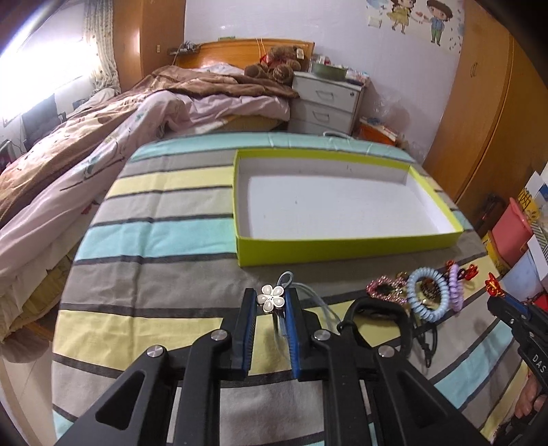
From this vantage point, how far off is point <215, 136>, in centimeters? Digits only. 32.9
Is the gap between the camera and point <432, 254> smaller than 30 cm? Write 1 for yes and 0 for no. 1
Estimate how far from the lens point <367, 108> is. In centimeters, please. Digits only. 118.4
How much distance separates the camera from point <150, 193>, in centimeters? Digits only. 22.6
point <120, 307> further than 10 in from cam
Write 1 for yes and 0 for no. 0
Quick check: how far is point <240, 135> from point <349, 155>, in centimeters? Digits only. 19.1
